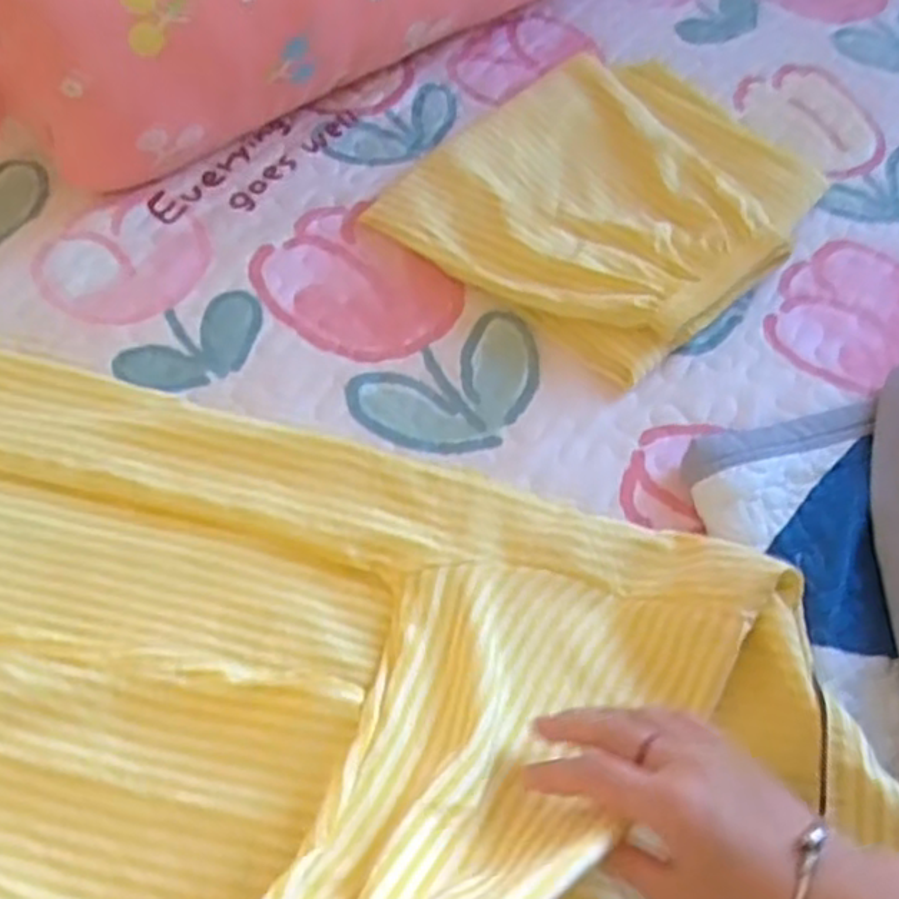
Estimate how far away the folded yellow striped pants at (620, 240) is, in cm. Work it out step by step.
Endpoints: (361, 220), (823, 178)
True span ≈ 36.3 cm
Apparent span = √((823 - 361)² + (220 - 178)²) = 464 px
Focal length ≈ 920 px
Distance from the camera = focal length × true span / apparent span = 920 × 36.3 / 464 = 72.0 cm
